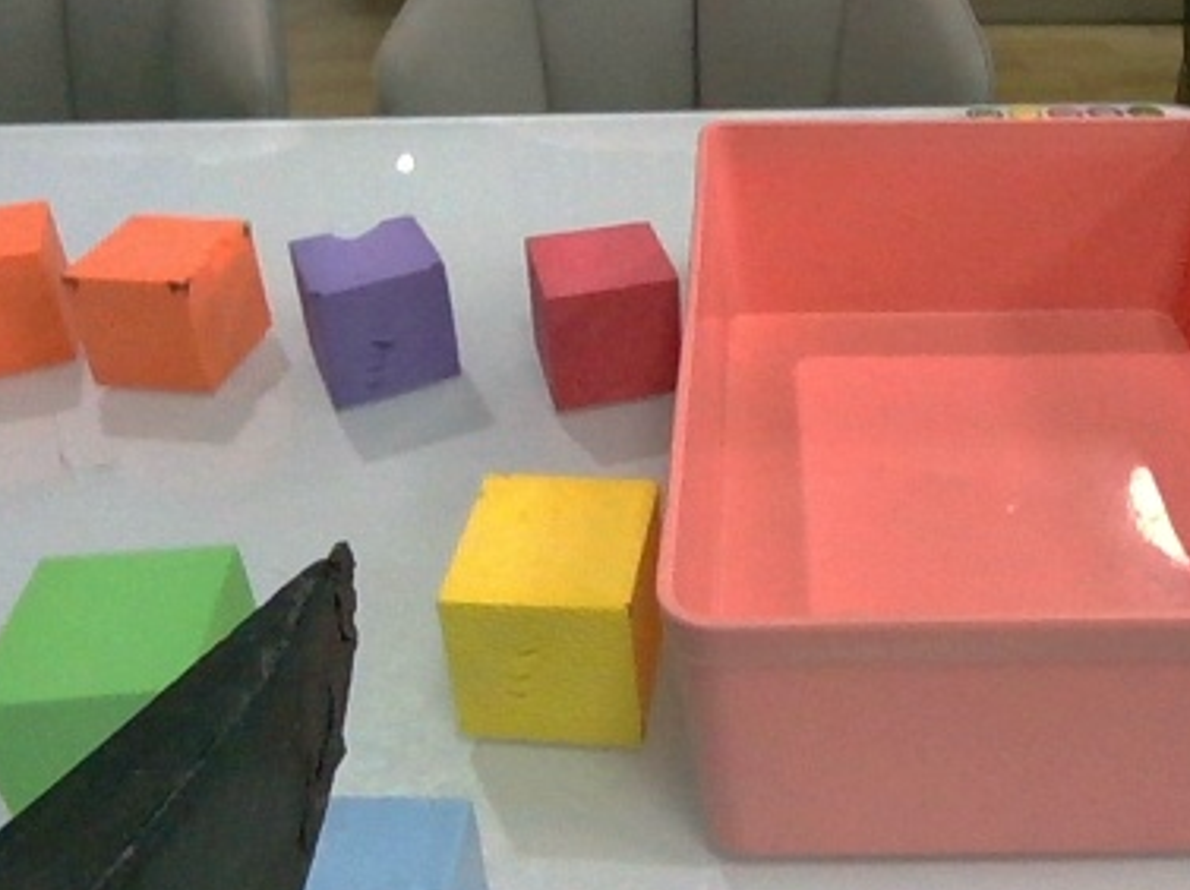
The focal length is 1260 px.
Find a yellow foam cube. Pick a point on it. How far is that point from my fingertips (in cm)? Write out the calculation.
Where the fingertips would meet: at (821, 575), depth ≈ 10.0 cm
Yellow foam cube: at (547, 601), depth ≈ 37.6 cm
Ahead = object depth - fingertip depth = 37.6 - 10.0 = 27.6 cm
Right of the fingertips ≈ -6.0 cm
Down from the fingertips ≈ 7.0 cm
Total distance = √(ahead² + right² + down²) = √(27.6² + (-6.0)² + 7.0²) = 29.1 cm
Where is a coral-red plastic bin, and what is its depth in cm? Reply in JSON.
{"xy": [1059, 465], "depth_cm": 52.9}
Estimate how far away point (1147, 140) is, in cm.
59.0
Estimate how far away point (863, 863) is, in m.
0.370
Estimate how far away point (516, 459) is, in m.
0.543
